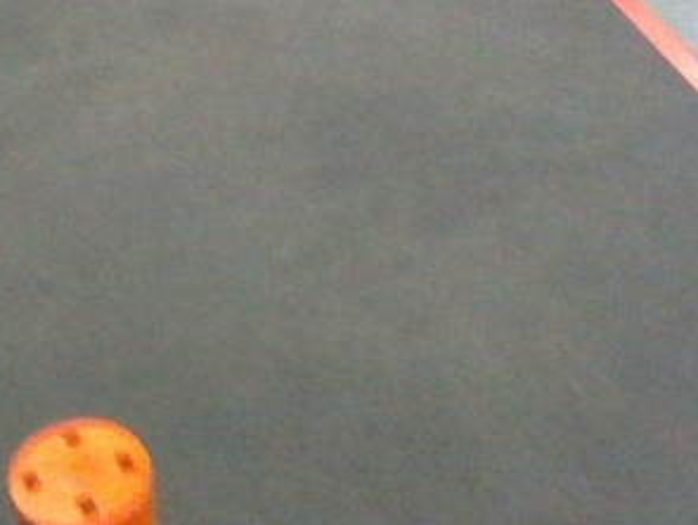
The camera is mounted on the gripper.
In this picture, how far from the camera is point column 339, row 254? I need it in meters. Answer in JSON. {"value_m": 0.565}
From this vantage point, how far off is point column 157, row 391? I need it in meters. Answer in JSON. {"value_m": 0.455}
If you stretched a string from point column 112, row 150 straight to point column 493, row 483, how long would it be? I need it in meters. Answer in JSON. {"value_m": 0.372}
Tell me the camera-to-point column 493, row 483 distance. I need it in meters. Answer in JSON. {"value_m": 0.426}
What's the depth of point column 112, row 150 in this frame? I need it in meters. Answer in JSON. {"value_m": 0.662}
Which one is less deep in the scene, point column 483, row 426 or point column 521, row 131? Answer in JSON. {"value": "point column 483, row 426"}
